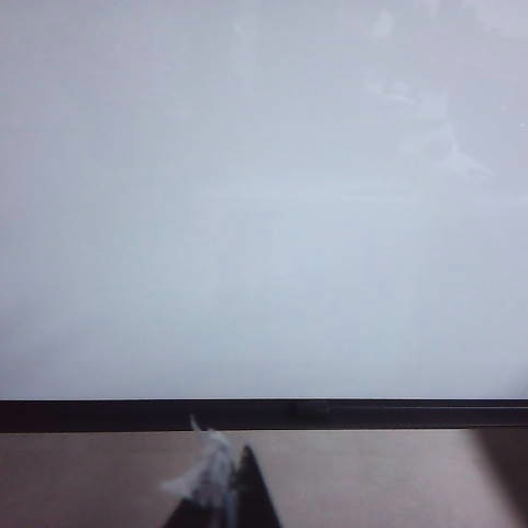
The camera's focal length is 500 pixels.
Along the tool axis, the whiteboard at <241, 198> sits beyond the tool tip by 11 inches.
